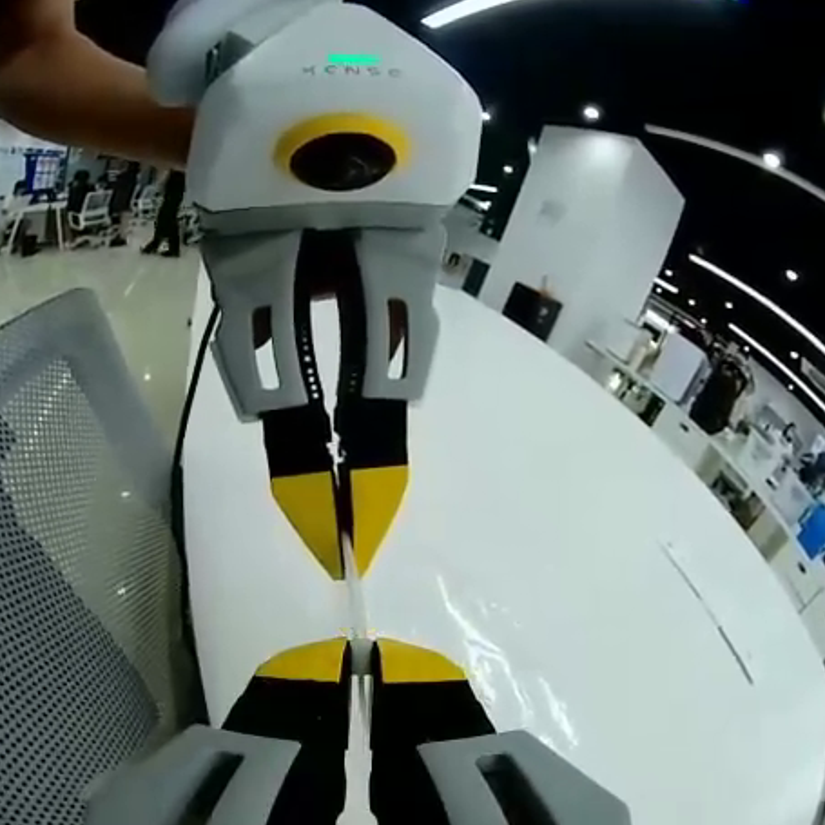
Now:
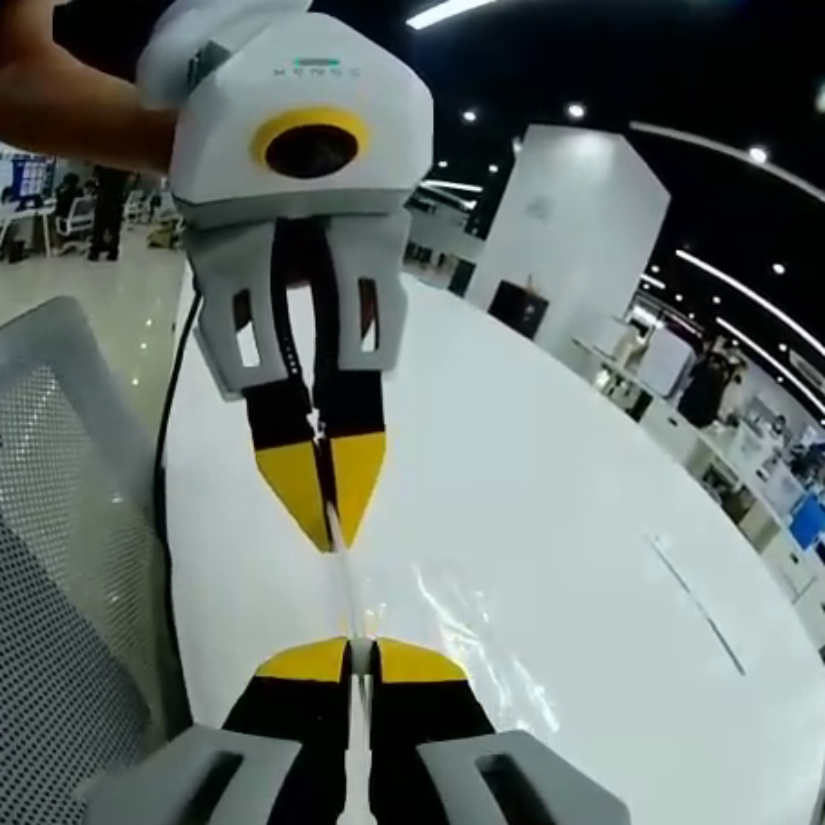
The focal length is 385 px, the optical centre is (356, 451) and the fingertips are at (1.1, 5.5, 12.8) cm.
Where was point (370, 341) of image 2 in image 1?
[398, 368]
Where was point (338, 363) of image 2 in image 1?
[362, 390]
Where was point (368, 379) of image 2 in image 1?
[394, 408]
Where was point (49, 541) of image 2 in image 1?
[65, 541]
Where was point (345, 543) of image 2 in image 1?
[358, 572]
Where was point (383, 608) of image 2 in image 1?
[385, 607]
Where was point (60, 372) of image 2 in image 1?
[76, 366]
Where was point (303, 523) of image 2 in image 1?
[317, 550]
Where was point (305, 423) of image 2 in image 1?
[324, 451]
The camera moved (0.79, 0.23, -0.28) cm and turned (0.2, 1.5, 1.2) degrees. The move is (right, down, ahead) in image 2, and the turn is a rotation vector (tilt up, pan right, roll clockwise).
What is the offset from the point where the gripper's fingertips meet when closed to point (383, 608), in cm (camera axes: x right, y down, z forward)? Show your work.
In image 1: (385, 607)
Lens distortion: too large to triangulate
Estimated depth ~ 25.5 cm
Right of the camera ~ 1.9 cm
Down from the camera ~ 11.1 cm
Offset = (right, down, depth) - fingertips = (1.9, 11.1, 25.5) - (1.1, 5.5, 12.8) = (0.8, 5.6, 12.7) cm
Between the fingers? no
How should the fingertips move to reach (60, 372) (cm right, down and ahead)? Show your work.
In image 1: (76, 366)
Lens distortion: too large to triangulate
Estimated depth ~ 20.8 cm
Right of the camera ~ -20.8 cm
Down from the camera ~ -5.6 cm
Offset = (right, down, depth) - fingertips = (-20.8, -5.6, 20.8) - (1.1, 5.5, 12.8) = (-21.9, -11.1, 8.0) cm
Between the fingers? no
